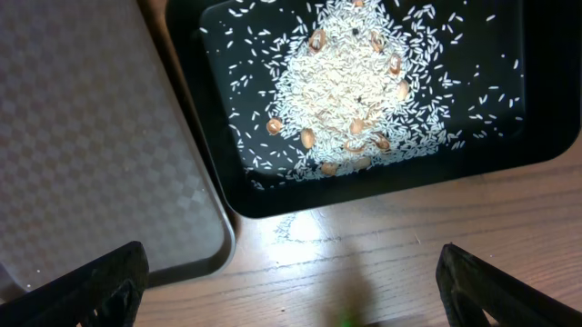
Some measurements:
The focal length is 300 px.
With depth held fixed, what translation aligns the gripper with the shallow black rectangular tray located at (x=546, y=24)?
Right by 18.5 cm, then up by 7.4 cm
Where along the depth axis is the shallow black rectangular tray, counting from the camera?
About 21.1 cm
